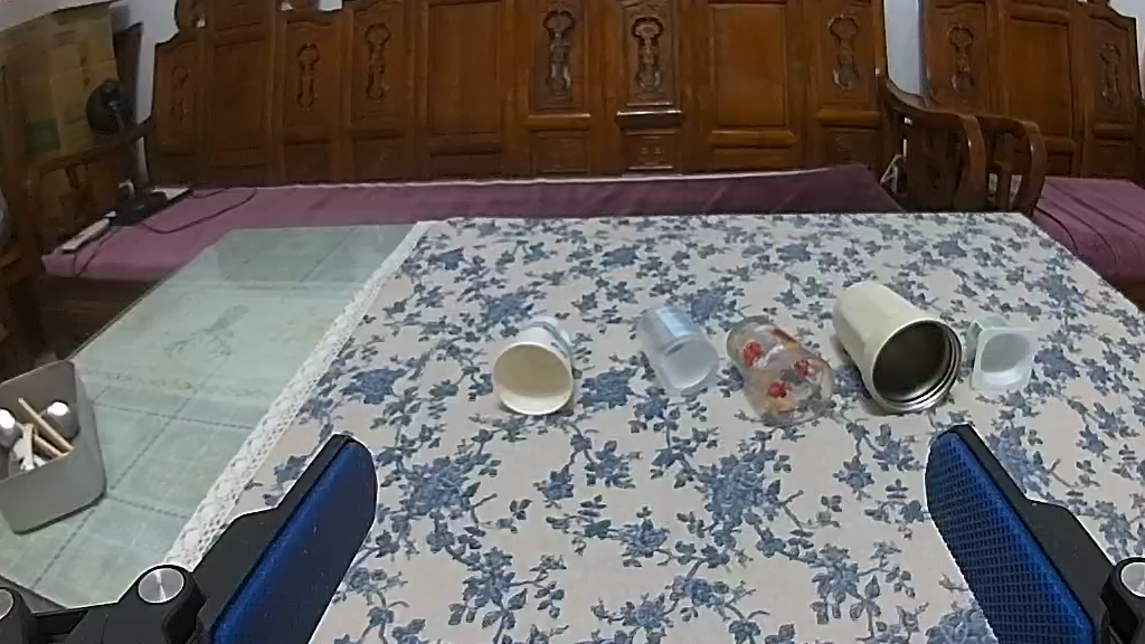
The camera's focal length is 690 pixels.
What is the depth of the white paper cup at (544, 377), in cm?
60.7
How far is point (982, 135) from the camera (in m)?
1.096
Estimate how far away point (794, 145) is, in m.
1.663
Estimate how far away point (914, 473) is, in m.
0.499
